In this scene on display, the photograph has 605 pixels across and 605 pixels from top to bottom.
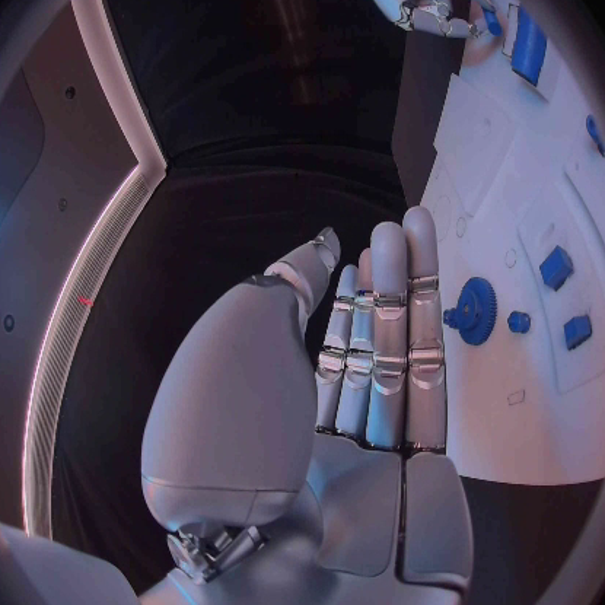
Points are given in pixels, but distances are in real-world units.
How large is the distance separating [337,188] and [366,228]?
22.2 centimetres

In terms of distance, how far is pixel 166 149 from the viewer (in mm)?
1260

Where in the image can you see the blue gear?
(474, 309)

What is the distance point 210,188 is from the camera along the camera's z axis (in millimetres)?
1018

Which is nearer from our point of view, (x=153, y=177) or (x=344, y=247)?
(x=344, y=247)

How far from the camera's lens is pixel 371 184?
0.814m

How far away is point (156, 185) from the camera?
1.272m

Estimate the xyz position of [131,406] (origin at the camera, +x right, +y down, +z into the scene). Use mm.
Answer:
(-773, 366, 639)

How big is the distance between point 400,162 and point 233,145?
3.546 feet

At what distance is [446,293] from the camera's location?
0.817 feet

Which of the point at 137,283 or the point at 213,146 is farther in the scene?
the point at 213,146

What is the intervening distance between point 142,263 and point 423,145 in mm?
1353

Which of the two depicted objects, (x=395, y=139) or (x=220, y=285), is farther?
(x=220, y=285)

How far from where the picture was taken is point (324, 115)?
0.887 metres

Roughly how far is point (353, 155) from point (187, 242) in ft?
3.039

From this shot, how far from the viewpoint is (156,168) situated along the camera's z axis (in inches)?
49.41

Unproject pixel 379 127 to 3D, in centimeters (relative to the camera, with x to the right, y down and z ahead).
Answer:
(39.9, -72.3, 83.0)

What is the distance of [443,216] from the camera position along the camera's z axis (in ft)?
0.853
